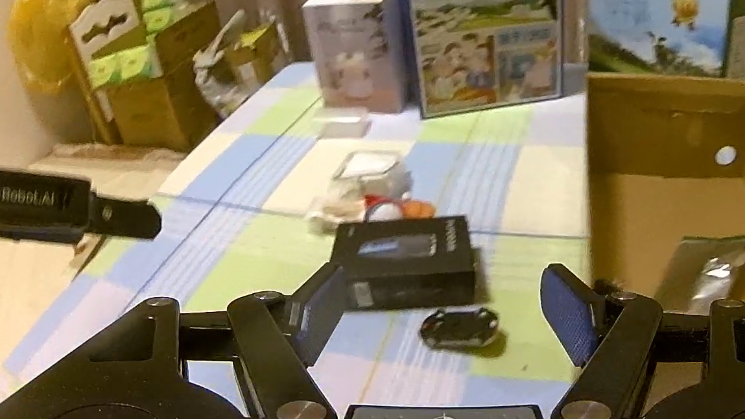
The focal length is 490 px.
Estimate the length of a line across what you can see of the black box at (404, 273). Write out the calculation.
Real size ≈ 8.1 cm
Edge pixels: (401, 220), (406, 308)
Size in the image = √((406 - 401)² + (308 - 220)²) = 88 px
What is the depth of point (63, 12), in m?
1.188
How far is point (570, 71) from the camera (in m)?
0.804
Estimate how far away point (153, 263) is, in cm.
48.2
